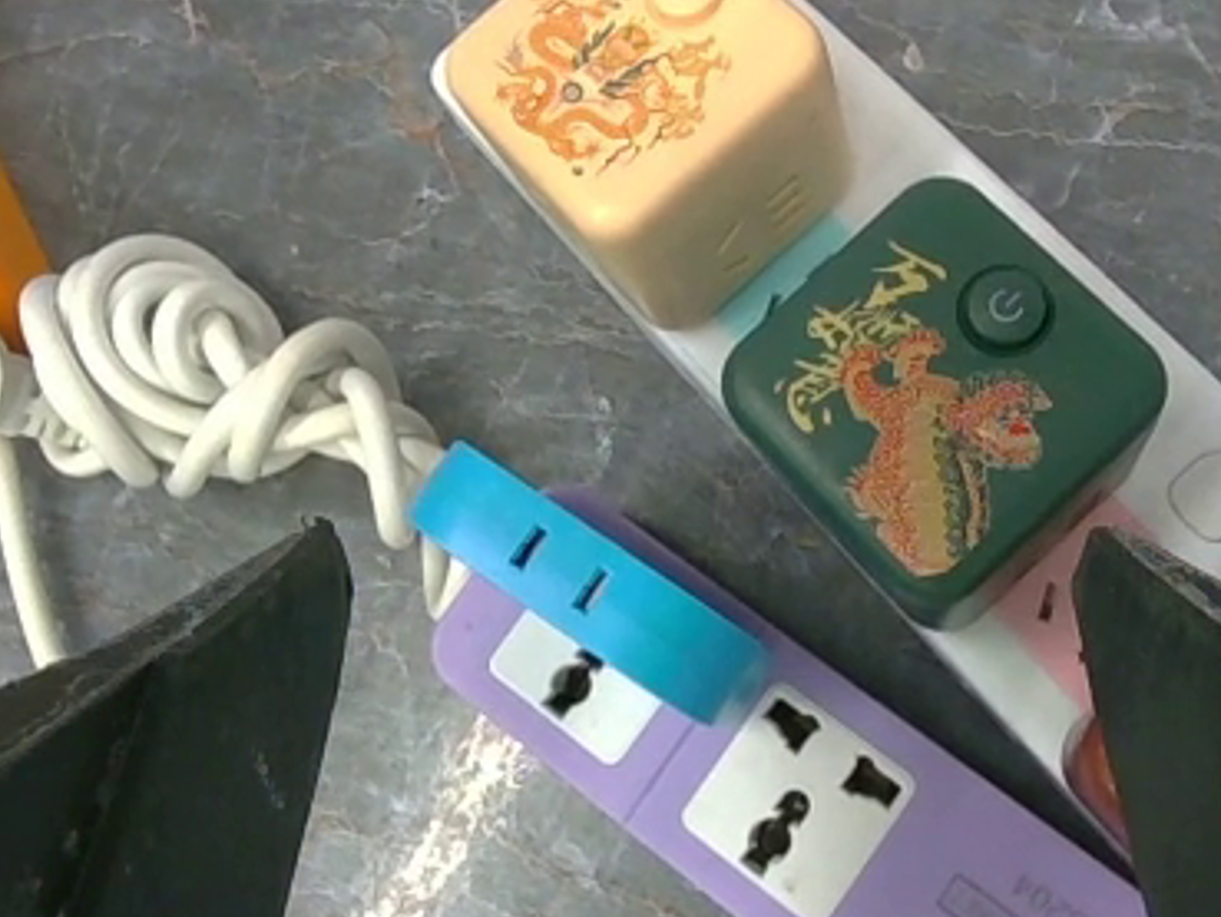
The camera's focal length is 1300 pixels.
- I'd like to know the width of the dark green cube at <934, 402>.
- 5.7 cm.
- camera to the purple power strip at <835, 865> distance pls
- 24.2 cm.
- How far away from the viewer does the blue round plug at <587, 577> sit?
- 20.5 cm.
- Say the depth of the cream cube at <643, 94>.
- 23.2 cm.
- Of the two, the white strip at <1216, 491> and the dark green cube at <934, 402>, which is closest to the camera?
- The dark green cube.
